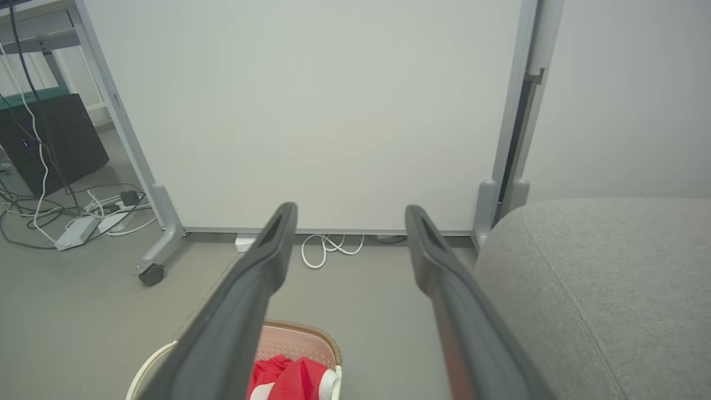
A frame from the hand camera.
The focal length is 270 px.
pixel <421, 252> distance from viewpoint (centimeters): 8.2
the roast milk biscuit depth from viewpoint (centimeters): No roast milk biscuit in view.
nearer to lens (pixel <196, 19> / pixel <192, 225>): pixel <196, 19>
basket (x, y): <311, 336>
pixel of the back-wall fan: No back-wall fan in this image.
